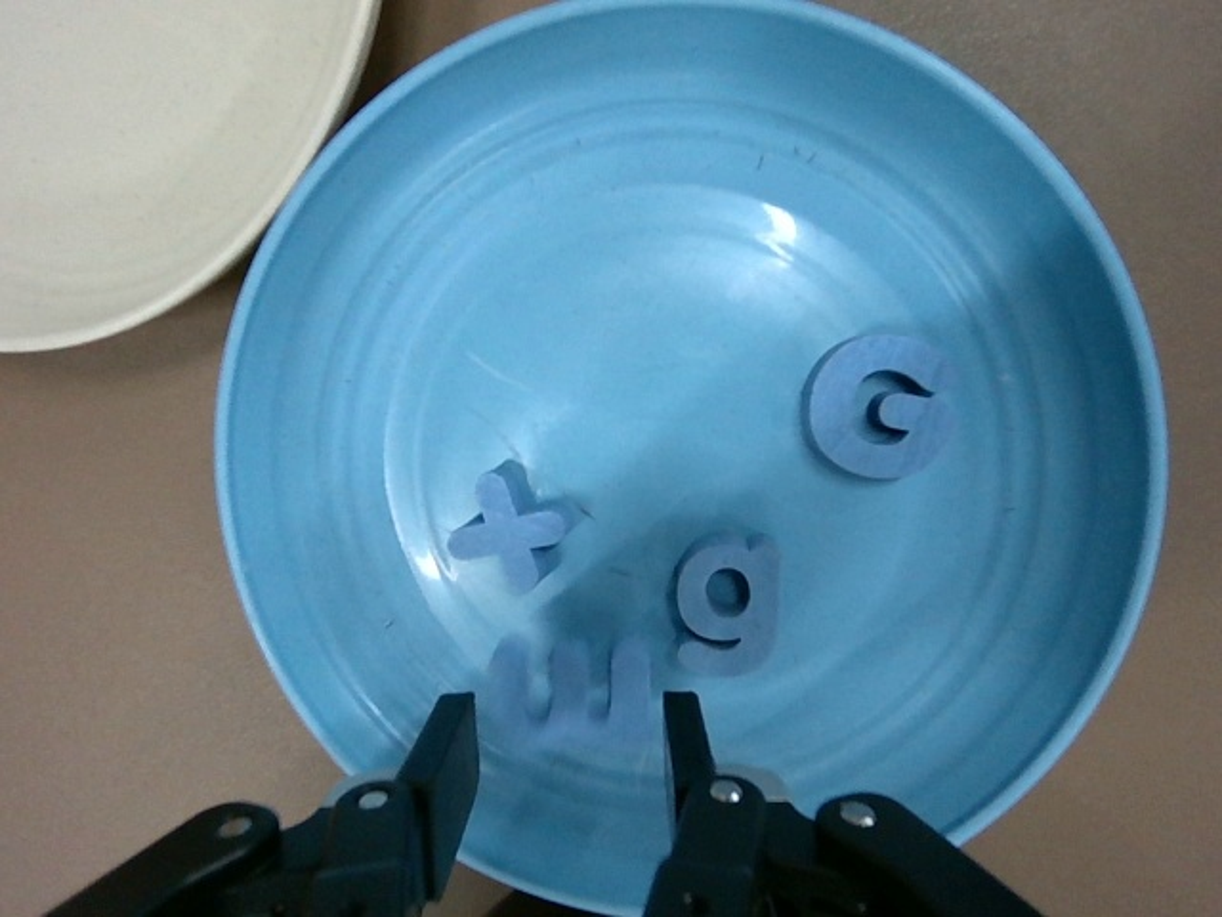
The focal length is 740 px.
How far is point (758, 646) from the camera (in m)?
0.174
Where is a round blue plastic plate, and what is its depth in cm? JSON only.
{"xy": [365, 287], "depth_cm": 17.4}
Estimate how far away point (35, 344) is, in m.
0.171
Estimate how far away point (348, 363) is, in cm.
17.9
